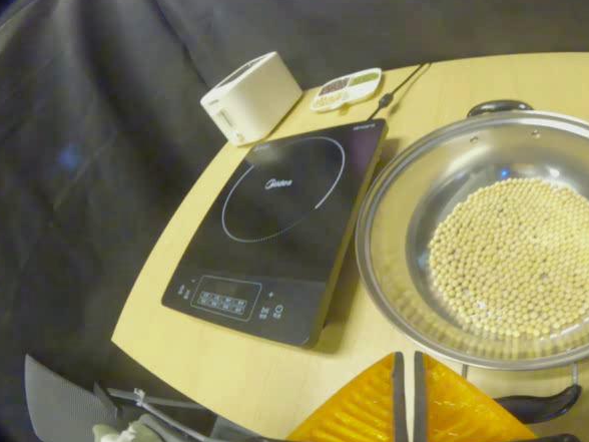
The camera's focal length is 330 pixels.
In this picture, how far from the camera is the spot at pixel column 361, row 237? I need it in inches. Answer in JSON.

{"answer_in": 10.6}

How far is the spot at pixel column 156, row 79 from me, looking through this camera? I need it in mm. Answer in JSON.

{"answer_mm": 897}

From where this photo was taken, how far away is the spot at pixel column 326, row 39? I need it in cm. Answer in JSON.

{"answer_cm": 67.2}

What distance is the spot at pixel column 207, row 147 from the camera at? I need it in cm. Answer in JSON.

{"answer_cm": 110.5}

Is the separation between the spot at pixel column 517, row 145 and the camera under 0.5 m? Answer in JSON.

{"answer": true}

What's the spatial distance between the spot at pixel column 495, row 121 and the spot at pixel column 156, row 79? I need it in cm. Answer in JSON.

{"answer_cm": 101.0}

